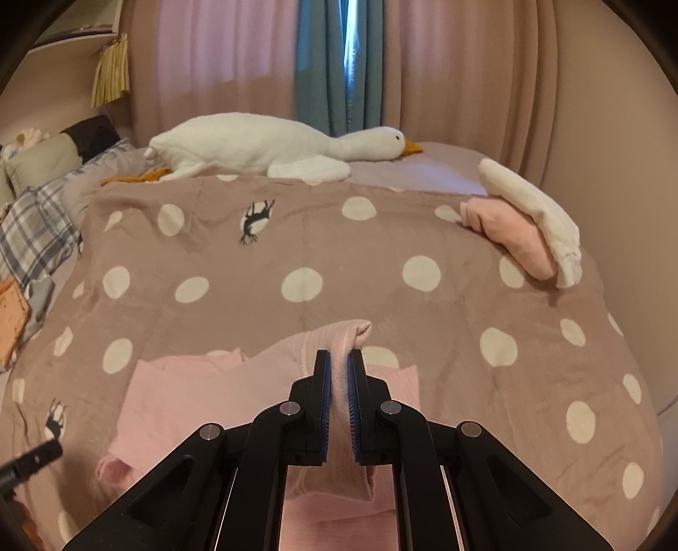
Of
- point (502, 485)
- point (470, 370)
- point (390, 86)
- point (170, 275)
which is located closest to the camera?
point (502, 485)

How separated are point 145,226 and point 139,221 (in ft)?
0.083

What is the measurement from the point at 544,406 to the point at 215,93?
1.577 meters

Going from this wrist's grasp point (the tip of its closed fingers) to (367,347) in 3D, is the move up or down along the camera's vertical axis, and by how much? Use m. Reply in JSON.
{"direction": "down", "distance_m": 0.036}

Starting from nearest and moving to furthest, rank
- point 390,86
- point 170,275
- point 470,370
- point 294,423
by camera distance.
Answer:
1. point 294,423
2. point 470,370
3. point 170,275
4. point 390,86

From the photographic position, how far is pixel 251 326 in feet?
1.178

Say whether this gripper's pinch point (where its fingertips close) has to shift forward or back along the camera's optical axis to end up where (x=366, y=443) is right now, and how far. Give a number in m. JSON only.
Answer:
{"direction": "back", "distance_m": 0.064}

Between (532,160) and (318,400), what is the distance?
1484 mm

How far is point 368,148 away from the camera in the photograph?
0.750 m

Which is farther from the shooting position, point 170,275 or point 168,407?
point 170,275

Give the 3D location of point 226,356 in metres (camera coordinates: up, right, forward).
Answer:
(-0.085, -0.146, 0.316)

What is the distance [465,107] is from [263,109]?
36.49 inches

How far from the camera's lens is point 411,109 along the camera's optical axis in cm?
90.9

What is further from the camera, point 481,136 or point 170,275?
point 481,136

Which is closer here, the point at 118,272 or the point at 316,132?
the point at 118,272

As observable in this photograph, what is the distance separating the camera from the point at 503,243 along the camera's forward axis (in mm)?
411

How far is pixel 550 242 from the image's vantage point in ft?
1.106

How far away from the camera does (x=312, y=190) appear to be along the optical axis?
1.680ft

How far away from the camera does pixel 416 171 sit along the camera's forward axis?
2.375 ft

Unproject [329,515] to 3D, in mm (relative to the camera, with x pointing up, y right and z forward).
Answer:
(-209, -8, 178)

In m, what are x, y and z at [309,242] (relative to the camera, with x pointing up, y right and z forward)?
(0.086, -0.049, 0.451)

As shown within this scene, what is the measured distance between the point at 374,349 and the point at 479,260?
0.266 meters

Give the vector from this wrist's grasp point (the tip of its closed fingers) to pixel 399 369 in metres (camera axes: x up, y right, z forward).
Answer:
(-0.060, 0.075, 0.180)

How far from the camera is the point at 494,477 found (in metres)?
0.048

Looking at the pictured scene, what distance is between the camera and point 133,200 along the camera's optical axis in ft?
1.401

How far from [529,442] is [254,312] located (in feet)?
1.386

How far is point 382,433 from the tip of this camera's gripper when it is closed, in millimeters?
61
